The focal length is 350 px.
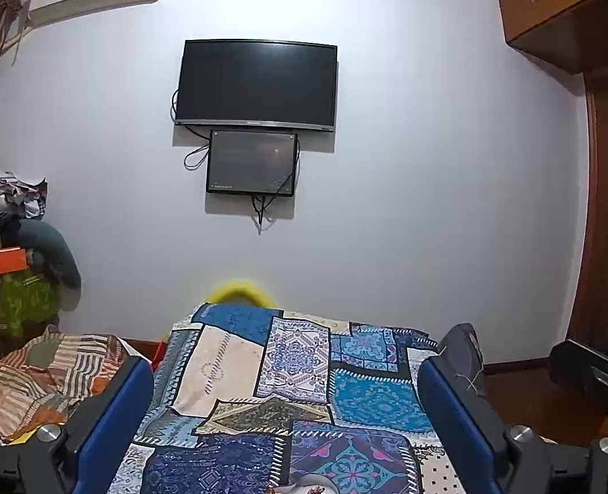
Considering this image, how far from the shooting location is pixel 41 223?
1.322 metres

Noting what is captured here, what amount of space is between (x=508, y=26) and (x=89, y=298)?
2.877m

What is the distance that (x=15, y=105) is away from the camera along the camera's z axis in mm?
1394

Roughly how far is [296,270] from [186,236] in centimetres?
55.2

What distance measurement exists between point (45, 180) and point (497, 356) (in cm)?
281.6

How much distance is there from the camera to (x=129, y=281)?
160.5cm

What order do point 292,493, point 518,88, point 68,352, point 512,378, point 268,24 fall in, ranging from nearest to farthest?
point 292,493
point 68,352
point 268,24
point 518,88
point 512,378

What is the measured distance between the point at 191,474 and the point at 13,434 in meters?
0.491

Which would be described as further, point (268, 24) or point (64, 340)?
point (268, 24)

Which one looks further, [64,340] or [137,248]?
[137,248]

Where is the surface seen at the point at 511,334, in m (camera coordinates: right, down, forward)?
(1.303, 0.524, 1.861)

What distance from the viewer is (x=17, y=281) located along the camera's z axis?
1.174 meters

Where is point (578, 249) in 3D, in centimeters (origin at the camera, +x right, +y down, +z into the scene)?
(180.0, -1.2, 178.1)

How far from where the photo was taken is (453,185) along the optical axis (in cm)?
169.0

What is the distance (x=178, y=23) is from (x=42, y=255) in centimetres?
133.9

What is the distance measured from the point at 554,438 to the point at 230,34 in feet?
8.432

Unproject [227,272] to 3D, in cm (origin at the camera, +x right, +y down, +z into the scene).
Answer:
(-36.6, 11.9, 165.1)

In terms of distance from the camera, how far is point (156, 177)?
61.21 inches

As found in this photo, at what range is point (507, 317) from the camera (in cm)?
183.8

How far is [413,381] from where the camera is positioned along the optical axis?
0.851 meters

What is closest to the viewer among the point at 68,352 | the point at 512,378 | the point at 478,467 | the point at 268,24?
the point at 478,467

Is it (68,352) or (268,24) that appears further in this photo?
(268,24)

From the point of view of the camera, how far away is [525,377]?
1810mm
